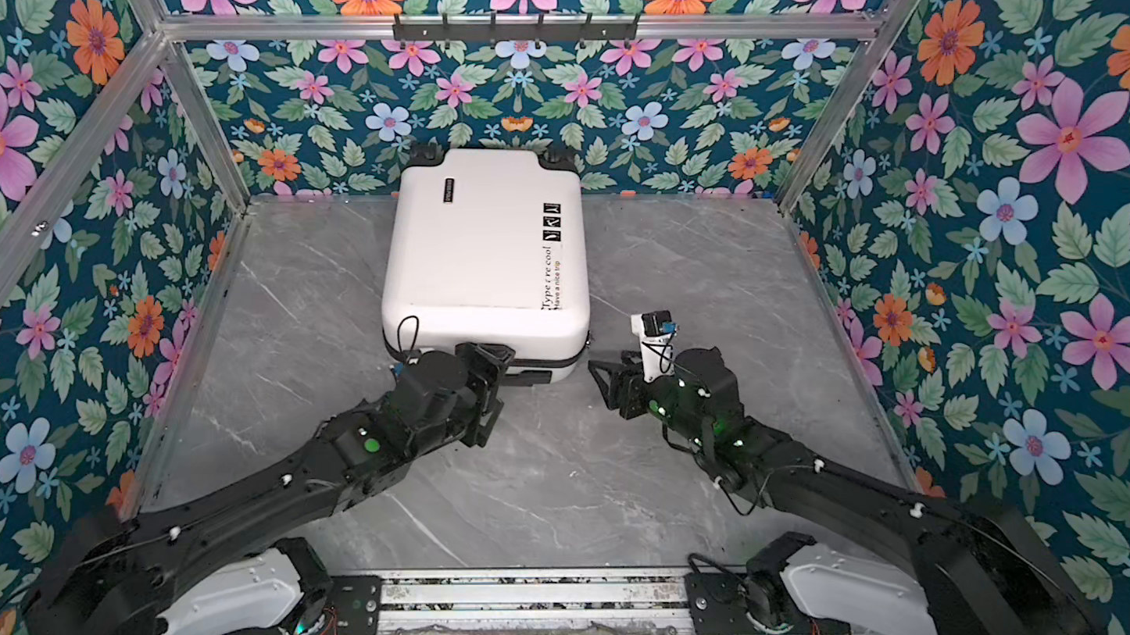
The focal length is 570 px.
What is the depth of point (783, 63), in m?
1.016
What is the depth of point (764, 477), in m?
0.596
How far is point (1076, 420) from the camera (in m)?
0.666
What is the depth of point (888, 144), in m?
0.960
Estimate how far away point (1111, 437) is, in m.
0.628
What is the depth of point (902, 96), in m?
0.929
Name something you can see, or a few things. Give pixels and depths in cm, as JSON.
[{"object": "black hook rack", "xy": [444, 31], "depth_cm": 93.3}]
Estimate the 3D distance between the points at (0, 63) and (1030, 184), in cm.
125.9
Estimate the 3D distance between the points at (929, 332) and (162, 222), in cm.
126.5
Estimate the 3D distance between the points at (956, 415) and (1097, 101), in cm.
45.5
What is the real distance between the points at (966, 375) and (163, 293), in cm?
127.4
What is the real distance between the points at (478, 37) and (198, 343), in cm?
74.3
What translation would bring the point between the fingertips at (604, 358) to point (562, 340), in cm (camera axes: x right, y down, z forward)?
-6.9, -3.3, -4.0
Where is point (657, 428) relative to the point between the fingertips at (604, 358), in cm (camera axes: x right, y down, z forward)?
9.4, 11.9, 4.5
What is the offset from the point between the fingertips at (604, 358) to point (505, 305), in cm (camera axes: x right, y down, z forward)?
-15.0, -8.7, -5.6
